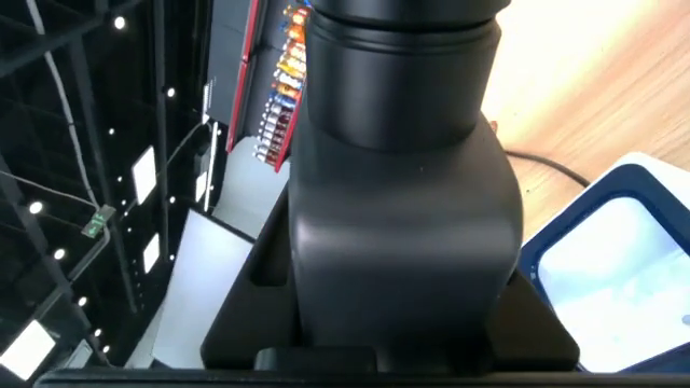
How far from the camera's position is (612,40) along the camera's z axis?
318mm

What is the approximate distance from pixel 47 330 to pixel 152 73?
8.665ft

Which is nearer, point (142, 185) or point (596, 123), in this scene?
point (596, 123)

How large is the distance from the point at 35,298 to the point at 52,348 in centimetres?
54.8

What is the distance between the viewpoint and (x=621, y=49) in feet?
1.000

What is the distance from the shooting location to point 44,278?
3.219 m

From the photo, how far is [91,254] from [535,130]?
422.0cm

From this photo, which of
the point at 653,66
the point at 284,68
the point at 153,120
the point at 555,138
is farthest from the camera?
the point at 153,120

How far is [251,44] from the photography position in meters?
1.827

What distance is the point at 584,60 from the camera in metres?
0.345

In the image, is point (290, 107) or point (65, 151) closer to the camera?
point (290, 107)

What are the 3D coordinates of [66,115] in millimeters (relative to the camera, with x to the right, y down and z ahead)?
(-2312, -663, 2937)

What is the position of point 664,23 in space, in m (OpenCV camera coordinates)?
(0.249, -0.134, 0.274)

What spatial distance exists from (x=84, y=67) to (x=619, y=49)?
364.6cm

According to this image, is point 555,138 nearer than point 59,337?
Yes

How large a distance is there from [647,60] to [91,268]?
14.658ft

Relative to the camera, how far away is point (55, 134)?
9.585 ft

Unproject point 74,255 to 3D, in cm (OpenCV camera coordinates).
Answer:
(-260.0, 58.9, 341.3)

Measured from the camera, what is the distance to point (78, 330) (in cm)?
359.4

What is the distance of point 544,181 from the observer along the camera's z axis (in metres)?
0.340

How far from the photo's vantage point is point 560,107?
1.170ft

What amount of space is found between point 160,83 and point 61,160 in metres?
1.157

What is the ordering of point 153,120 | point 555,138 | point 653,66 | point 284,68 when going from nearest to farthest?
point 653,66 → point 555,138 → point 284,68 → point 153,120
